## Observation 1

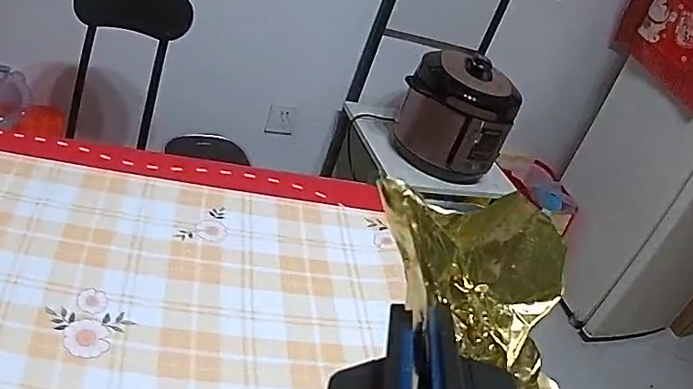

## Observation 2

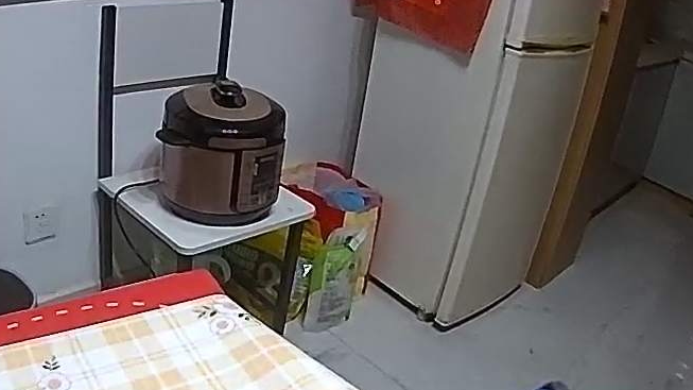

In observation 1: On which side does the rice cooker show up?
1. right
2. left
1. right
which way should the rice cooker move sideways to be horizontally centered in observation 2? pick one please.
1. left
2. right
2. right
